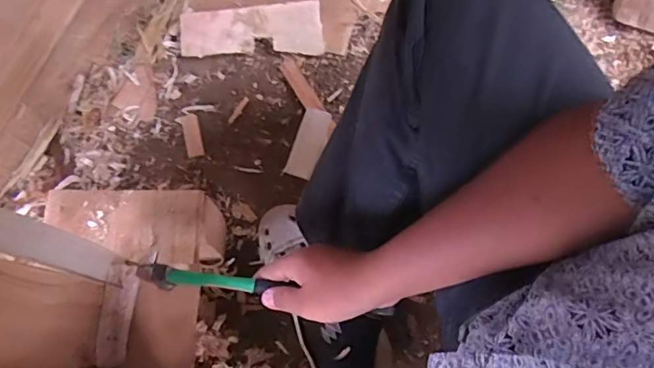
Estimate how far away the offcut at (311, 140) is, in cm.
76.3
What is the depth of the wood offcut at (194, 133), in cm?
81.5
